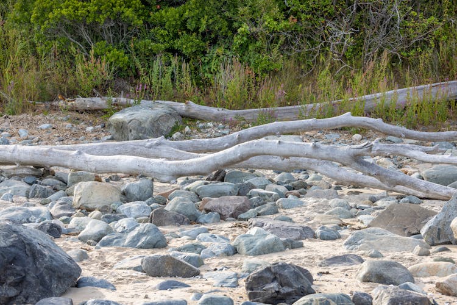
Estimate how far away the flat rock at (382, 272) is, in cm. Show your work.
Endpoints: (357, 273), (414, 278)
Actual size ≈ 27.6 cm
Apparent size = √((414 - 357)² + (278 - 273)²) = 57 px
Focal length ≈ 1040 px
Depth = focal length · actual size / apparent size = 1040 · 27.6 / 57 = 503.6 cm
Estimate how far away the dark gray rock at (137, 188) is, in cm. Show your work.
Endpoints: (121, 190), (153, 190)
Actual size ≈ 27.8 cm
Apparent size = 153 - 121 = 32 px
Depth = focal length · actual size / apparent size = 1040 · 27.8 / 32 = 903.5 cm
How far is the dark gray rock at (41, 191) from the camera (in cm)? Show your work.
Endpoints: (28, 192), (55, 192)
Actual size ≈ 23.9 cm
Apparent size = 55 - 28 = 27 px
Depth = focal length · actual size / apparent size = 1040 · 23.9 / 27 = 920.6 cm
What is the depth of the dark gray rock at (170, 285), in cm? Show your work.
Endpoints: (155, 288), (188, 284)
Actual size ≈ 15.6 cm
Apparent size = √((188 - 155)² + (288 - 284)²) = 33 px
Depth = focal length · actual size / apparent size = 1040 · 15.6 / 33 = 491.6 cm
